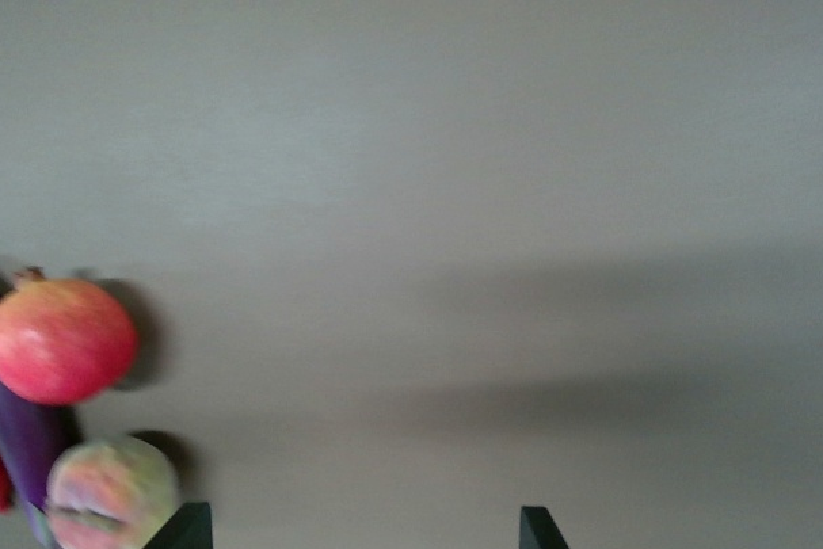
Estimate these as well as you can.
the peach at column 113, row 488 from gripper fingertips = 24cm
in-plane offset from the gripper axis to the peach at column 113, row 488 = 17cm to the left, 6cm down
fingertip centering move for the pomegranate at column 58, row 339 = 18cm to the left, 4cm up
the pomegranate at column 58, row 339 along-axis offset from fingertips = 14cm
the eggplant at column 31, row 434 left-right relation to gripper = Left
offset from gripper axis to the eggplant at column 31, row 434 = 24cm to the left, 3cm down
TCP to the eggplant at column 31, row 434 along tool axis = 19cm
